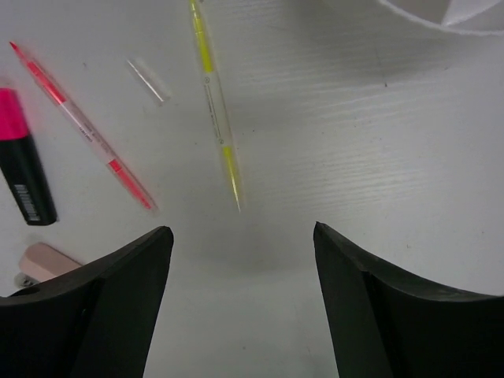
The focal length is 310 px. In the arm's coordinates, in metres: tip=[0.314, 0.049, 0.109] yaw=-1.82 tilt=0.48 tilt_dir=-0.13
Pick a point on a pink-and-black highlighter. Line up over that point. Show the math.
Pink-and-black highlighter: pixel (20, 161)
Where the gripper would land: (253, 171)
Offset right in the picture ≈ -0.166 m
Offset up in the picture ≈ 0.012 m
Picture right, in the arm's axes = (cos(yaw), sin(yaw)) = (cos(-1.82), sin(-1.82)) = (-0.247, -0.969)
Picture up, in the arm's axes = (-sin(yaw), cos(yaw)) = (0.969, -0.247)
Move = offset right × picture right + offset up × picture up = -0.166 × (-0.247, -0.969) + 0.012 × (0.969, -0.247) = (0.053, 0.158) m
Target = tip + move = (0.314, 0.049) + (0.053, 0.158) = (0.367, 0.207) m
Distance to move = √(0.053² + 0.158²) = 0.167 m
Lined up to begin with (within 0.02 m)? 0.167 ≥ 0.02, so no
